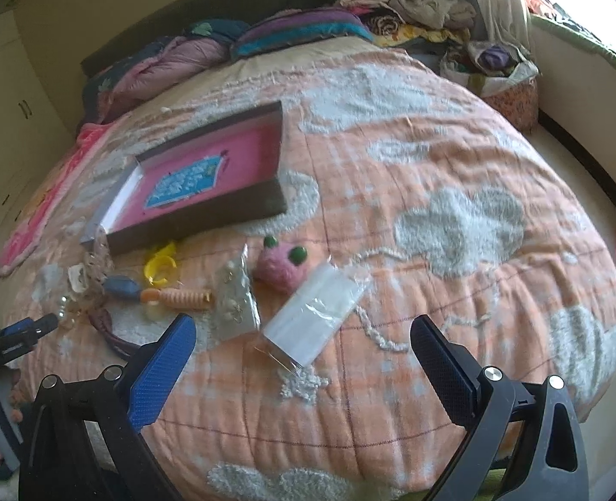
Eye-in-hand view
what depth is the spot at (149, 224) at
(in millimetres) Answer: 246 millimetres
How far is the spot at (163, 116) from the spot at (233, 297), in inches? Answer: 26.9 inches
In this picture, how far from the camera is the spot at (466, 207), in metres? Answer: 0.215 metres
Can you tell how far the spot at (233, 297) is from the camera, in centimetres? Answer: 19.6 centimetres
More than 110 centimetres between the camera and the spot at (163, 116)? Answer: nope
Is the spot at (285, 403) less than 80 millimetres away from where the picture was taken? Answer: nope
